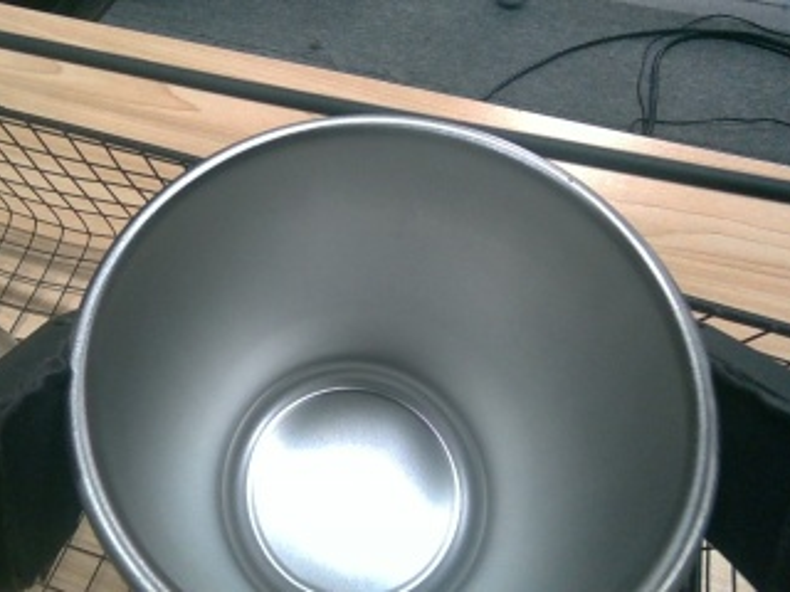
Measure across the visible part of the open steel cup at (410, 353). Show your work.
Real span ≈ 8.0 cm
Endpoints: (72, 353), (704, 353)
Apparent span = 704 − 72 = 632 px
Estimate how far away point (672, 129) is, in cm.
110.1
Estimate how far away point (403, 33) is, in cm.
126.0
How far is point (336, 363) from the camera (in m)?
0.115
